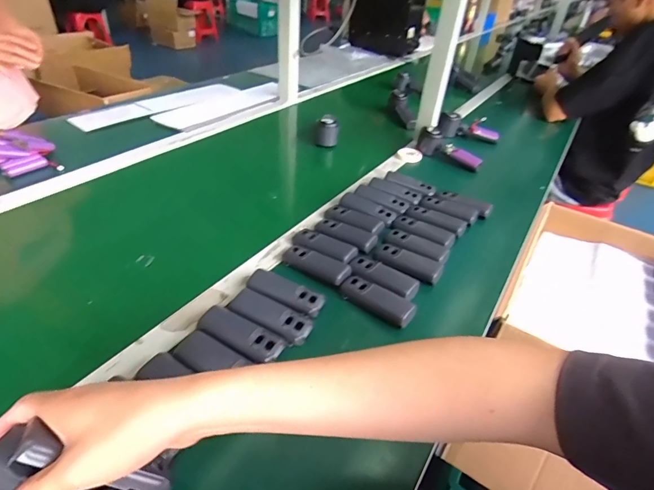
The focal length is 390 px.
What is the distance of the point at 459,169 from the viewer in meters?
0.908

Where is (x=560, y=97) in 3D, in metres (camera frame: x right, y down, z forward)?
(0.763, -0.483, 1.272)

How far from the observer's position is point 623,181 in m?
1.295

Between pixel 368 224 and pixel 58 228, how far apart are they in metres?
0.945

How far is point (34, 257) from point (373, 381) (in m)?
1.170

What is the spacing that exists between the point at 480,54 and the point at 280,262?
1.821 m

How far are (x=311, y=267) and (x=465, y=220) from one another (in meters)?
0.311

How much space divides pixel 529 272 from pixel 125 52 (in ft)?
5.564

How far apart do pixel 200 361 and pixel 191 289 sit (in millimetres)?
456

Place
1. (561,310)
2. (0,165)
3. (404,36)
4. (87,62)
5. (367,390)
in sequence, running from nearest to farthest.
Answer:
(367,390) → (0,165) → (561,310) → (87,62) → (404,36)

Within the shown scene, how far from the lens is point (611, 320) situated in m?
0.796

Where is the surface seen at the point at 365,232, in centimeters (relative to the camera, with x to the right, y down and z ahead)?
(6.3, -2.0, 64.3)

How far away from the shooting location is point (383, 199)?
28.55 inches

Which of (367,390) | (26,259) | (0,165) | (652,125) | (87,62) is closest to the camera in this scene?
(367,390)

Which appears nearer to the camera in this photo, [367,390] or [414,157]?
[367,390]

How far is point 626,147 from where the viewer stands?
122.3 centimetres

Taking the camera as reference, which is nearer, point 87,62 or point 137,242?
point 137,242

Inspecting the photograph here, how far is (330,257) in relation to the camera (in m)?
0.587

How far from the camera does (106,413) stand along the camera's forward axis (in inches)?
9.61

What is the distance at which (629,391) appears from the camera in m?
0.235

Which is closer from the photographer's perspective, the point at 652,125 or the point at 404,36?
the point at 652,125

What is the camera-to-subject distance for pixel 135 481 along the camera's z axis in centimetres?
27.9

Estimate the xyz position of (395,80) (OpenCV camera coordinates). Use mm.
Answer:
(238, -573, 1353)
